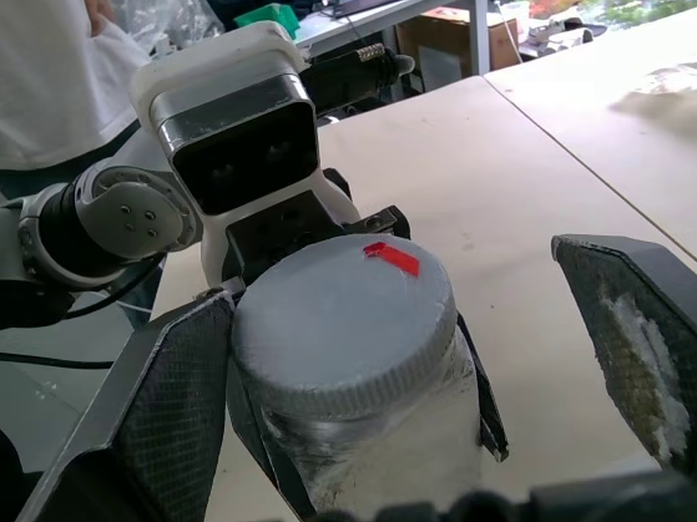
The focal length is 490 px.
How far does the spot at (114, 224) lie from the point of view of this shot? 24.8 cm
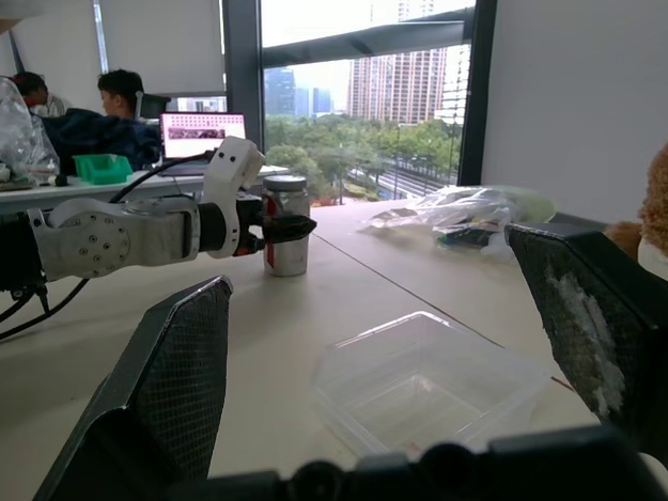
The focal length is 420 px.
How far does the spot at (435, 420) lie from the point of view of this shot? 27.2 cm
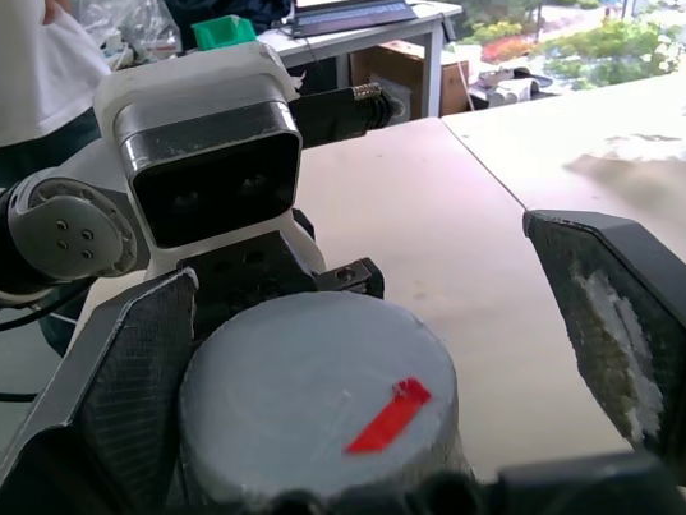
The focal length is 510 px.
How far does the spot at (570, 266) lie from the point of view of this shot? 8.6 cm
